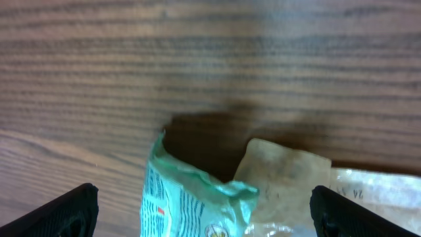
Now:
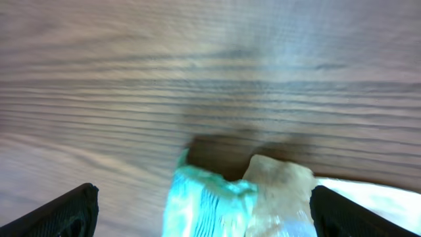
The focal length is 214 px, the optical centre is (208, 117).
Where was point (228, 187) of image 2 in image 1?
[217, 187]
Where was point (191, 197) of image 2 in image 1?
[169, 197]
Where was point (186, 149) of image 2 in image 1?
[162, 134]
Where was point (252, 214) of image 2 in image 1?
[250, 221]
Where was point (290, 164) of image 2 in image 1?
[301, 154]
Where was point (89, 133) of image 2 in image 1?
[37, 115]
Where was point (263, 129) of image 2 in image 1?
[265, 105]
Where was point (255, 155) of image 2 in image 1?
[253, 139]
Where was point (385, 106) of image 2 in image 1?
out of view
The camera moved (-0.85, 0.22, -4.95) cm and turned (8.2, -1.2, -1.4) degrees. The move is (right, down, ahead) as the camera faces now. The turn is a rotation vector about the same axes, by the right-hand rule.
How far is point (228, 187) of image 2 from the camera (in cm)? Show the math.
Match in image 1: (217, 187)
Lens distortion: small
Corrected for the turn = (217, 187) rotated by (-8.2, 1.2, 1.4) degrees = (220, 223)
Disparity in y = 223 - 187 = 36 px
Pixels from centre = 223 - 117 = 106 px
Depth = (focal length * move down - pixels from centre * move ahead) / disparity = (214 * 0.22 - 106 * (-4.95)) / 36 = (47.08 - (-524.7)) / 36 = 571.78 / 36 = 15.9 cm
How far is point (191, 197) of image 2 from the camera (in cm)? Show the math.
Match in image 1: (169, 197)
Lens distortion: small
Corrected for the turn = (169, 197) rotated by (-8.2, 1.2, 1.4) degrees = (169, 233)
Disparity in y = 233 - 197 = 36 px
Pixels from centre = 233 - 117 = 116 px
Depth = (focal length * move down - pixels from centre * move ahead) / disparity = (214 * 0.22 - 116 * (-4.95)) / 36 = (47.08 - (-574.2)) / 36 = 621.28 / 36 = 17.3 cm
